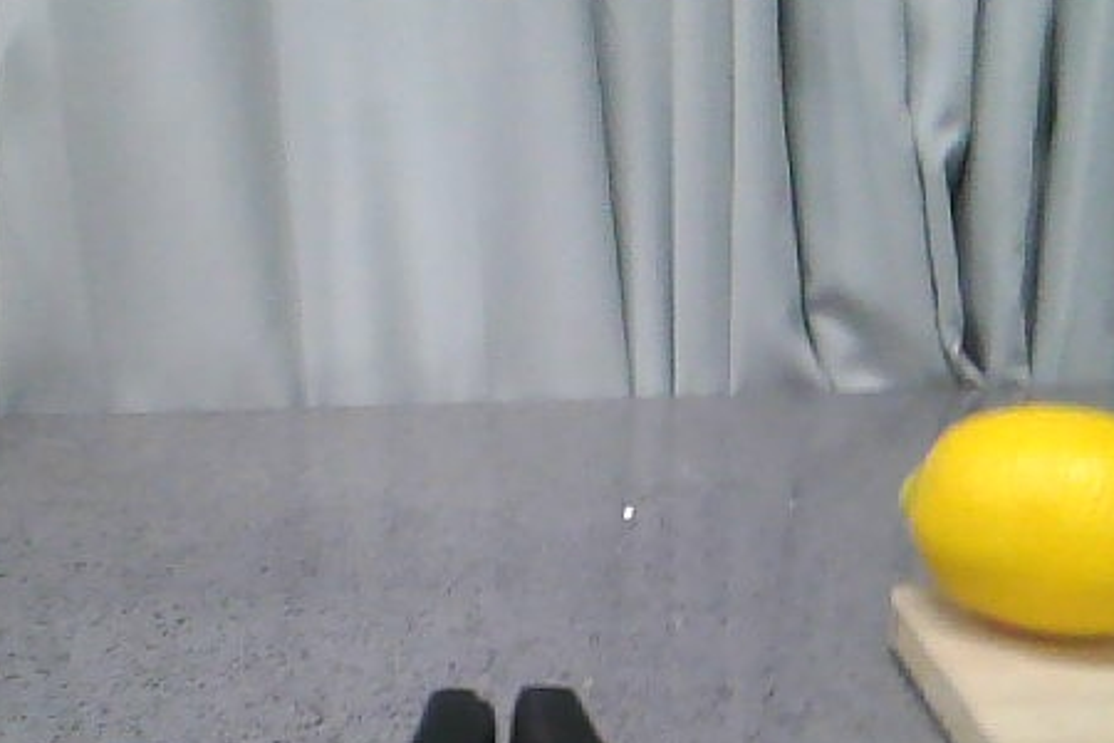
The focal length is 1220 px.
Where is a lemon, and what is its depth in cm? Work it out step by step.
Position in the image: (1060, 516)
Endpoints: (1075, 407), (1075, 635)
Apparent size = 635 − 407 = 228 px
Physical size ≈ 6.5 cm
Depth = focal length × physical size ÷ apparent size = 1220 × 6.5 ÷ 228 = 34.8 cm
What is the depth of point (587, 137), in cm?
68.9
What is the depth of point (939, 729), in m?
0.349
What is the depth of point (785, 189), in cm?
69.6
